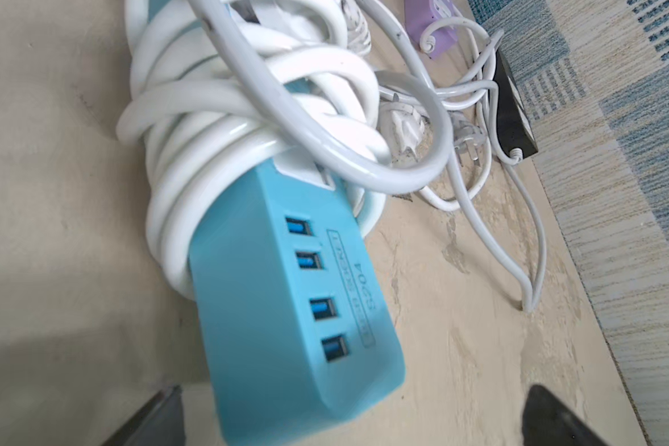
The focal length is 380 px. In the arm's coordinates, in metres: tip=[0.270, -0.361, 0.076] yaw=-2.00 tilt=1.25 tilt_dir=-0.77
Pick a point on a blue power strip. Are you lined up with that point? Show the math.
Blue power strip: at (296, 324)
Going straight down, the gripper lands at: (356, 401)
Offset right in the picture ~ -0.025 m
Offset up in the picture ~ 0.011 m
Picture right, in the arm's axes = (cos(yaw), sin(yaw)) = (cos(-2.00), sin(-2.00)) = (-0.416, -0.909)
Picture up, in the arm's axes = (-sin(yaw), cos(yaw)) = (0.909, -0.416)
Move = offset right * picture right + offset up * picture up = -0.025 * (-0.416, -0.909) + 0.011 * (0.909, -0.416) = (0.020, 0.018) m
Target = tip + move = (0.270, -0.361) + (0.020, 0.018) = (0.290, -0.343) m
Length of the move = sqrt(0.020**2 + 0.018**2) = 0.027 m
Lined up (within 0.02 m)? 0.027 >= 0.02, so no
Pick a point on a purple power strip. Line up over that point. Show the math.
Purple power strip: at (428, 4)
Going straight down, the gripper lands at: (356, 401)
Offset right in the picture ~ 0.114 m
Offset up in the picture ~ 0.330 m
Picture right, in the arm's axes = (cos(yaw), sin(yaw)) = (cos(-2.00), sin(-2.00)) = (-0.416, -0.909)
Picture up, in the arm's axes = (-sin(yaw), cos(yaw)) = (0.909, -0.416)
Move = offset right * picture right + offset up * picture up = 0.114 * (-0.416, -0.909) + 0.330 * (0.909, -0.416) = (0.253, -0.241) m
Target = tip + move = (0.270, -0.361) + (0.253, -0.241) = (0.523, -0.602) m
Length of the move = sqrt(0.253**2 + (-0.241)**2) = 0.349 m
Lined up already (within 0.02 m)? 0.349 >= 0.02, so no
